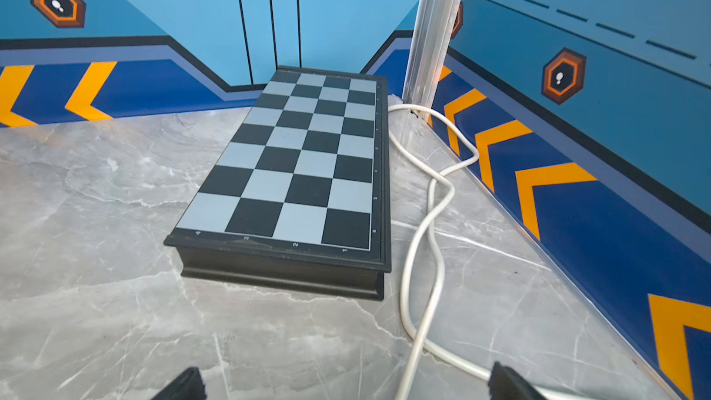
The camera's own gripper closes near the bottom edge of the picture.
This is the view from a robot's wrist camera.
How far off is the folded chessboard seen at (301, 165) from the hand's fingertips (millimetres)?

204 mm

